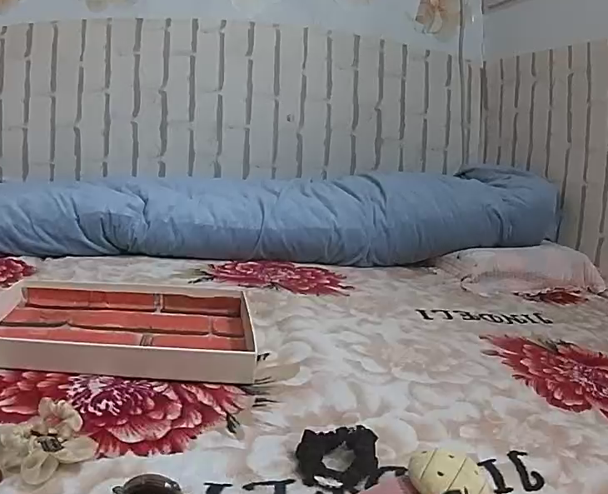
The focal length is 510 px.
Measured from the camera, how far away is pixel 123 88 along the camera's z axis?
4.507ft

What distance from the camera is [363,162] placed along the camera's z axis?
1.589 m

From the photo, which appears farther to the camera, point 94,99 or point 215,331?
point 94,99

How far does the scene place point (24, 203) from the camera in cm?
98.5

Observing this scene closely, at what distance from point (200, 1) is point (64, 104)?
0.500 metres

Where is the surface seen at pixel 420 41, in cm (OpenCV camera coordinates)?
(39.5, -68.0, 156.5)

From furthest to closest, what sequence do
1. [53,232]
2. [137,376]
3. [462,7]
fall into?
[462,7] → [53,232] → [137,376]

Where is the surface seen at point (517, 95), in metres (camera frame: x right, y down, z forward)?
(0.671, -0.489, 1.459)

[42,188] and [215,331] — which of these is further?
[42,188]

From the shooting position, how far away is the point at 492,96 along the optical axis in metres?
1.584

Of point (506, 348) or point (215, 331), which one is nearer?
point (215, 331)

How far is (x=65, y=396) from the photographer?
1.374 ft

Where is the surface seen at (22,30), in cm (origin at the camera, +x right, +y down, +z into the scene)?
(-78.2, -68.4, 126.1)

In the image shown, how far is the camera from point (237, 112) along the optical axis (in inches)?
57.87

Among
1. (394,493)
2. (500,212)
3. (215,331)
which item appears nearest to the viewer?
(394,493)

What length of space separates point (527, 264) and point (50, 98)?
132.8 centimetres

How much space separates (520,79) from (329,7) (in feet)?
2.010

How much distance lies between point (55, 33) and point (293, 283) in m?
1.056

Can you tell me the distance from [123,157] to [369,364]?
1092 mm

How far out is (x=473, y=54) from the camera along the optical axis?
1613 mm

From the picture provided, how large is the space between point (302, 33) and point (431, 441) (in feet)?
4.388

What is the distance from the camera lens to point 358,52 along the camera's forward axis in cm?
152.5

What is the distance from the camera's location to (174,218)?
41.33 inches
